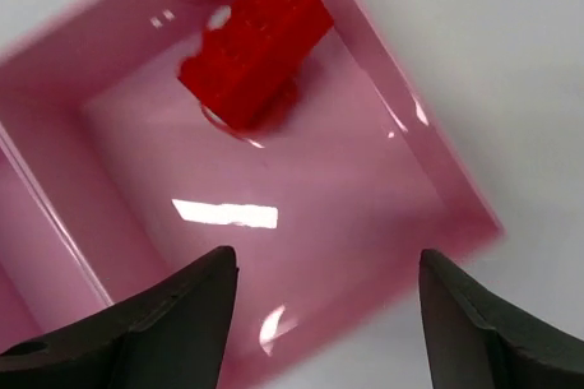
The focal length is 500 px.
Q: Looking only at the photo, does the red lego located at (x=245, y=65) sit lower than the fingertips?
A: no
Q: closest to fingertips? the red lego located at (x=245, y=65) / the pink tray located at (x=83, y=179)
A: red lego
